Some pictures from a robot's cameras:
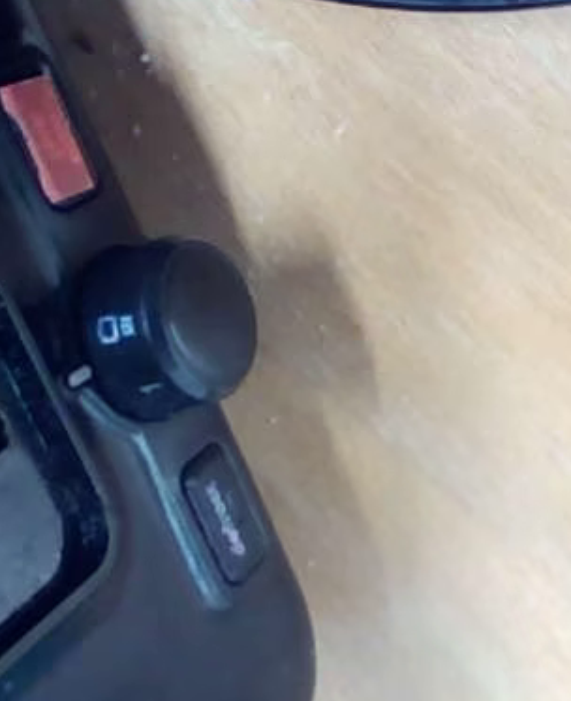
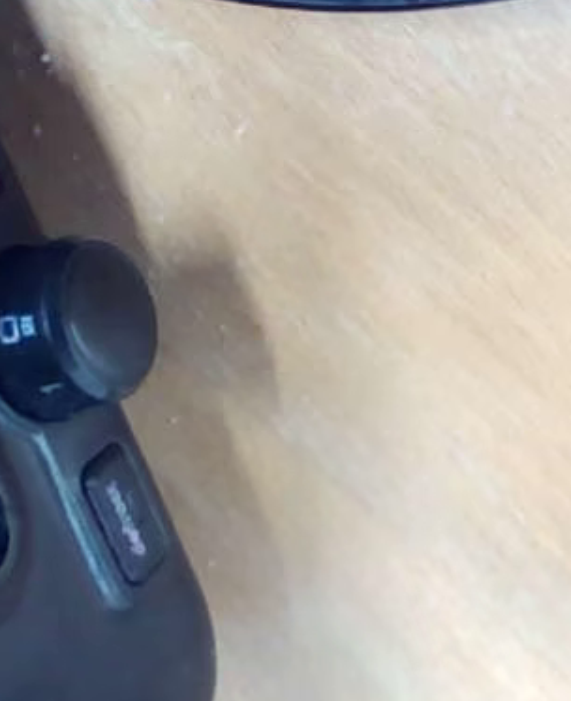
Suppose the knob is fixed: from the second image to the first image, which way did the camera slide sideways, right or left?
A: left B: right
A

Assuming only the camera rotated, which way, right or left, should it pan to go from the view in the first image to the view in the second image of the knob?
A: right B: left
A

